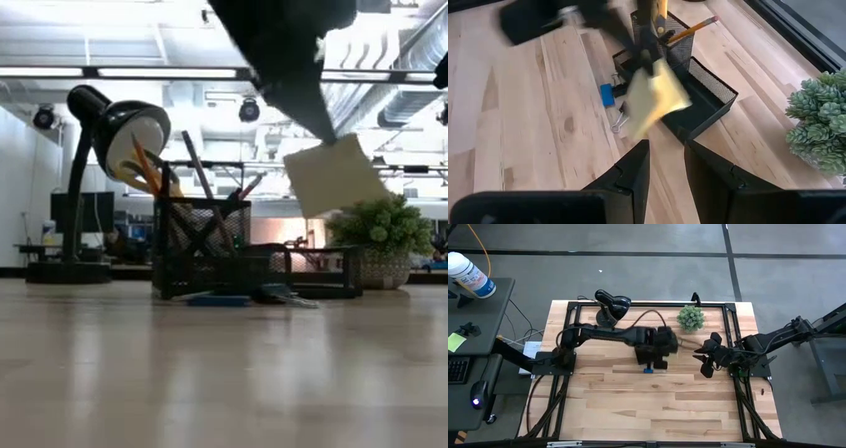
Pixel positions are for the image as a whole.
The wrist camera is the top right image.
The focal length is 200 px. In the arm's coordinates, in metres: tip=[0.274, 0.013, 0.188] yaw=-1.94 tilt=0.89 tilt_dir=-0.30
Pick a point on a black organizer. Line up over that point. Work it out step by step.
Black organizer: at (697, 93)
Spot straight below the gripper: (670, 198)
Gap right in the image ~ 0.058 m
Gap up in the image ~ 0.175 m
Image right, in the arm's axes = (cos(yaw), sin(yaw)) = (cos(-1.94), sin(-1.94)) = (-0.361, -0.933)
Image up, in the arm's axes = (-sin(yaw), cos(yaw)) = (0.933, -0.361)
Move = gap right * image right + gap up * image up = 0.058 * (-0.361, -0.933) + 0.175 * (0.933, -0.361) = (0.142, -0.117) m
Goal = tip + move = (0.274, 0.013) + (0.142, -0.117) = (0.416, -0.104) m
Distance to move = sqrt(0.142**2 + (-0.117)**2) = 0.184 m
Lined up before moving (within 0.02 m)? 0.184 >= 0.02, so no
